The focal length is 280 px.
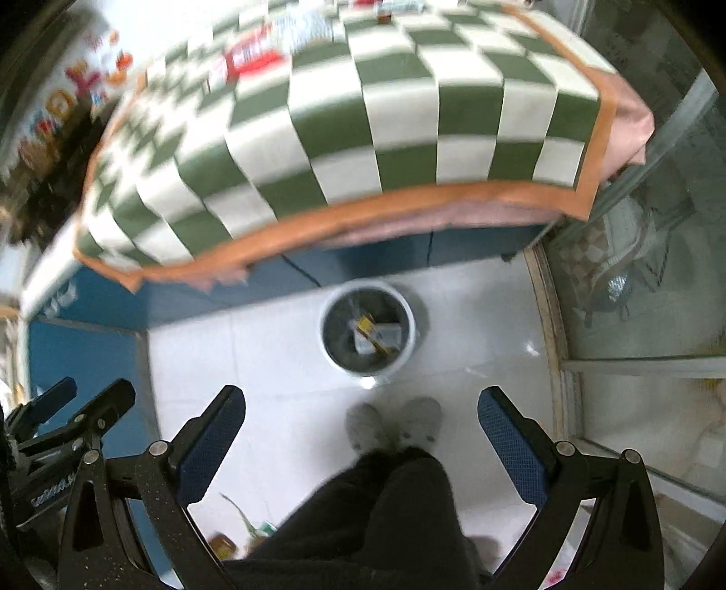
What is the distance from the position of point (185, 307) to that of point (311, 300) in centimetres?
46.7

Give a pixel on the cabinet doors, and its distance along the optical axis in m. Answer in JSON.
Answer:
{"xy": [468, 248], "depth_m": 0.754}

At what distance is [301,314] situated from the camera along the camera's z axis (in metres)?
1.010

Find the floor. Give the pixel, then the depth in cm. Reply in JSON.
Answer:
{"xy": [282, 363], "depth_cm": 99.6}

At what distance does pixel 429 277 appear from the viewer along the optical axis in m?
0.952

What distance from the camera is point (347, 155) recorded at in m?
0.287

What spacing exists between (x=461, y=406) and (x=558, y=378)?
380 mm

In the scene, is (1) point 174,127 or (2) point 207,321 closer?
(1) point 174,127

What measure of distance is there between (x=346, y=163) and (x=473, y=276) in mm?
750

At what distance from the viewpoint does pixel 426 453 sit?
0.769 meters

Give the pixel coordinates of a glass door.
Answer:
(645, 272)

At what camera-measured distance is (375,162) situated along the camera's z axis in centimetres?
30.3

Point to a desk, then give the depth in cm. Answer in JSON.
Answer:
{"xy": [363, 114], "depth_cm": 23.5}

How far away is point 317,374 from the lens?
3.174 feet

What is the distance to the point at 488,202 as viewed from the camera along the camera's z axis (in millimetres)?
367

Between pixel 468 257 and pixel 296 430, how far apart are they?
0.852m

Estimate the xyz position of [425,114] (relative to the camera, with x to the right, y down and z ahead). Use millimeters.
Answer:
(67, -204, 238)

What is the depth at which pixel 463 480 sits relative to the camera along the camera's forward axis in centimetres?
81.8

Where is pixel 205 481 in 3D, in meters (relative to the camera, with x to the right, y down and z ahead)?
(-0.053, 0.059, 0.071)

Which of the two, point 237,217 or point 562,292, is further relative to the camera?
point 562,292

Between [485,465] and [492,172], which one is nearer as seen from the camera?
[492,172]

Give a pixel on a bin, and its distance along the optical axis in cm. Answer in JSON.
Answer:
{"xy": [368, 334], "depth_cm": 87.1}
